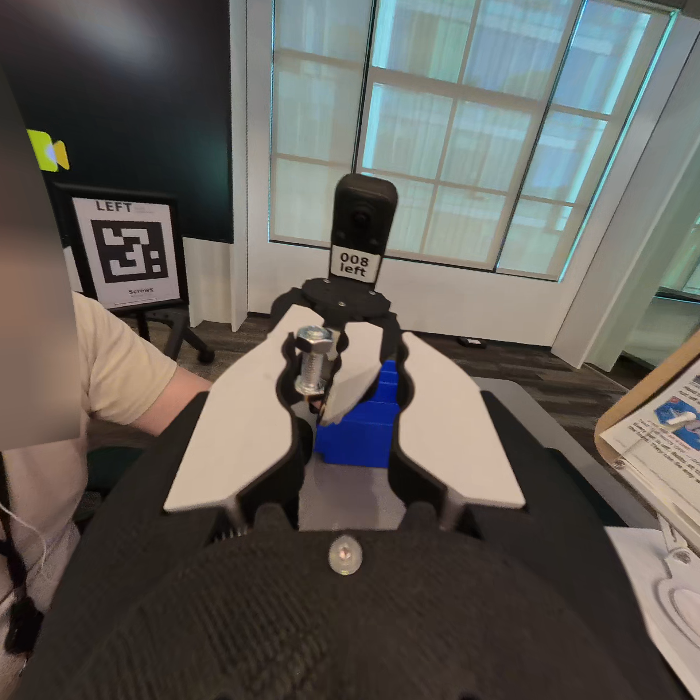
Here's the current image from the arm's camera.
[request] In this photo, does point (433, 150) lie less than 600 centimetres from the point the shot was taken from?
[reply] yes
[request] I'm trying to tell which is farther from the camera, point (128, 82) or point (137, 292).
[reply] point (128, 82)
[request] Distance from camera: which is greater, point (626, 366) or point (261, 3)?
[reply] point (626, 366)
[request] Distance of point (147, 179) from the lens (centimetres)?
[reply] roughly 122 centimetres
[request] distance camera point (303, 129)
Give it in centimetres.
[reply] roughly 245 centimetres
